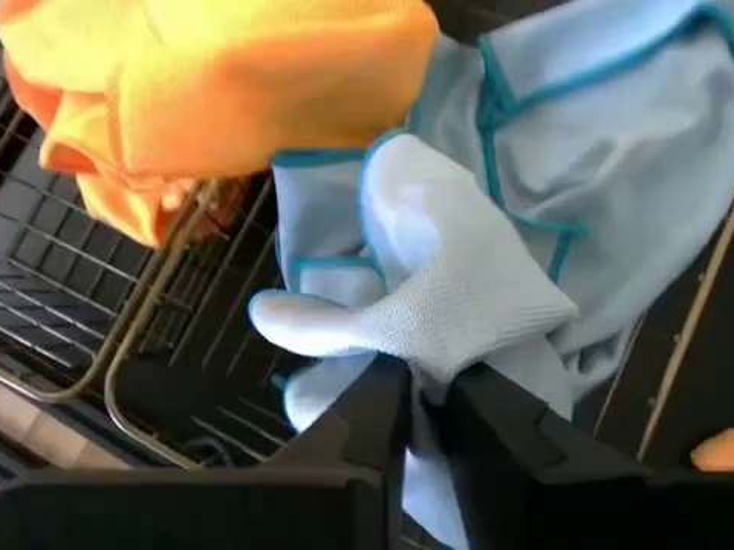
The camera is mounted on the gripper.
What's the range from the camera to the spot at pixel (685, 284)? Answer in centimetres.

Measured from the camera, the spot at pixel (685, 284) is 31.9 centimetres away.

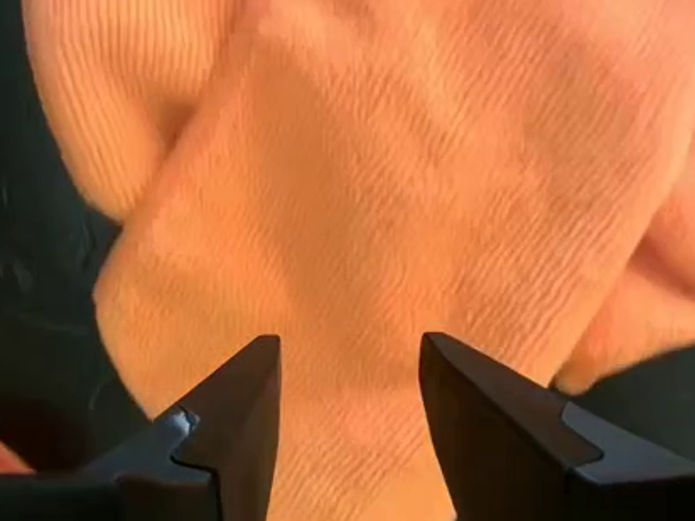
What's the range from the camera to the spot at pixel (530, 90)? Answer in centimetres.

Measured from the camera, the spot at pixel (530, 90) is 13.8 centimetres away.

